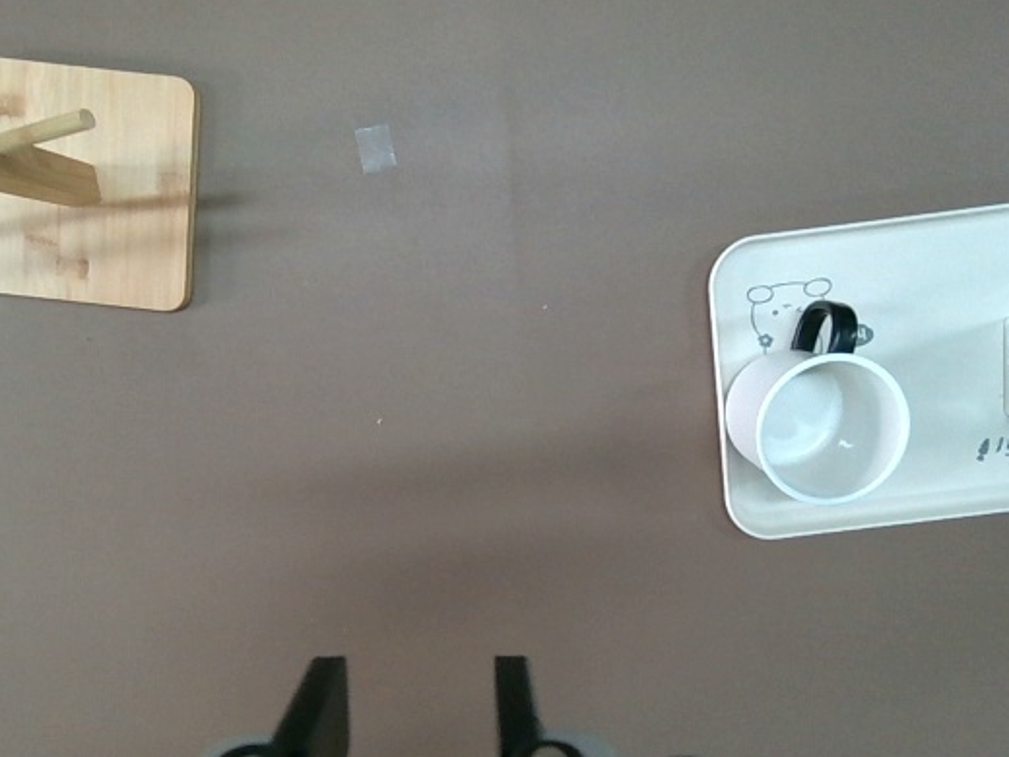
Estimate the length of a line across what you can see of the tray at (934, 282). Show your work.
Physical size ~ 21.9 cm
Edge pixels: (888, 221), (923, 519)
Apparent size = sqrt((923 - 888)**2 + (519 - 221)**2) = 300 px
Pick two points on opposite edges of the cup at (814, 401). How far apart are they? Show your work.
Physical size ~ 10.7 cm
Edge pixels: (769, 354), (885, 477)
Apparent size = sqrt((885 - 769)**2 + (477 - 354)**2) = 169 px
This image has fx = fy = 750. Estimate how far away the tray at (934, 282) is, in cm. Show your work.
Depth = focal length * physical size / apparent size = 750 * 21.9 / 300 = 54.8 cm
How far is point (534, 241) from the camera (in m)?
0.524
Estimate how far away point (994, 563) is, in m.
0.556
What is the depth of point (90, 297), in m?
0.526
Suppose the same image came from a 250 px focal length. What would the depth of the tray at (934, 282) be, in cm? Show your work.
Depth = focal length * physical size / apparent size = 250 * 21.9 / 300 = 18.2 cm
